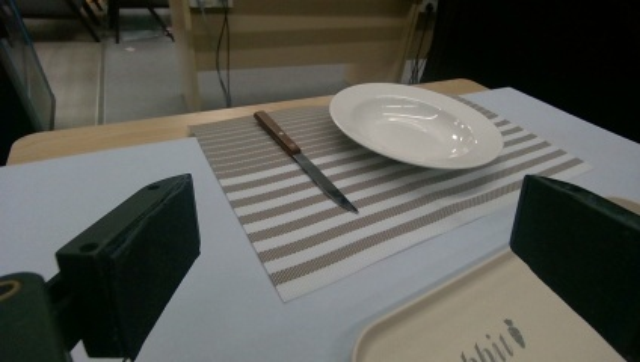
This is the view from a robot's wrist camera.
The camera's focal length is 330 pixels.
The z-distance from the camera to the surface at <219, 67> is 1.48 m.
Along the camera's viewing axis, the surface at <523, 175> is 0.39 m out.
The surface at <435, 163> is at a depth of 0.34 m.
The estimated depth of the surface at <341, 27> from the camera is 1.65 m.
The segment joining the surface at <435, 163> and the surface at <523, 175> has a length of 0.14 m.
The camera sees the surface at <551, 131> at a depth of 0.50 m.
The range from the camera to the surface at <145, 98> is 1.89 m.
The estimated depth of the surface at <340, 42> from the camera is 1.70 m.
